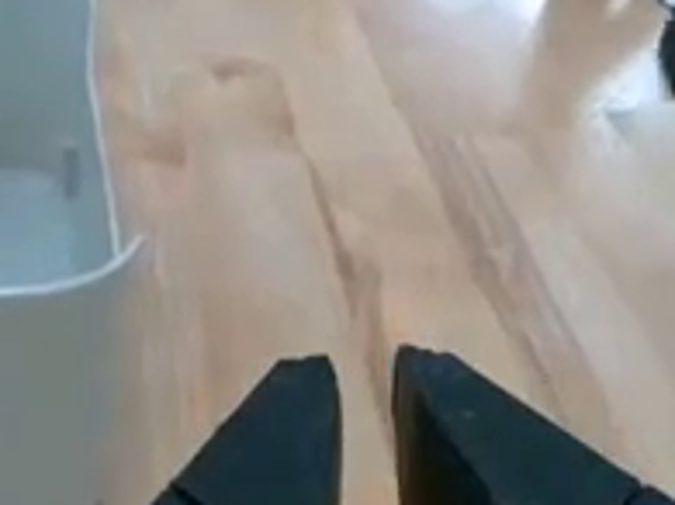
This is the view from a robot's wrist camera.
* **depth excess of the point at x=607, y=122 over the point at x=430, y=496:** 0.430 m.
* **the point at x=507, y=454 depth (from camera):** 0.082 m.
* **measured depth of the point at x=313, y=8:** 0.603 m.
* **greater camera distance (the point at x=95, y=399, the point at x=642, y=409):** The point at x=642, y=409.
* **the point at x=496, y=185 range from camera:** 0.455 m.
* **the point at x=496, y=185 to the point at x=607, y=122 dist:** 0.095 m.
